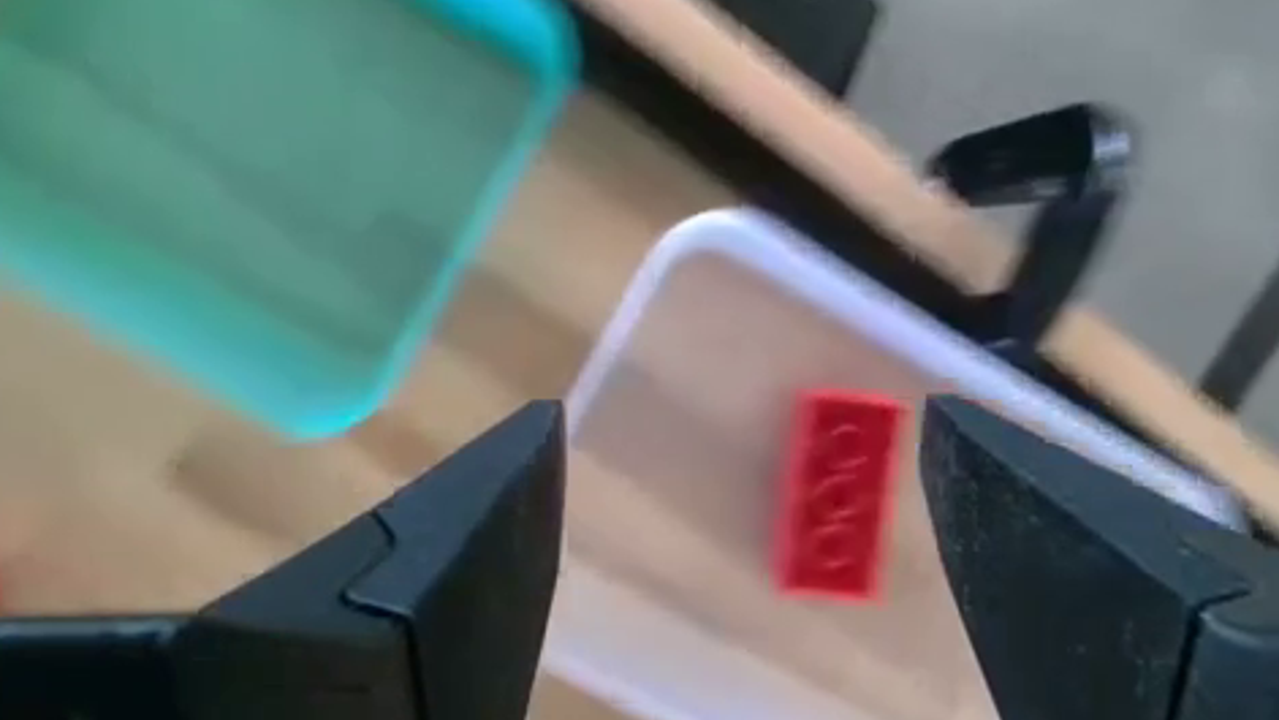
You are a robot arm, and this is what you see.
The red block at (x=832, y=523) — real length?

7.1 centimetres end to end.

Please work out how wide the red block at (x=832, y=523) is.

Roughly 3.5 centimetres.

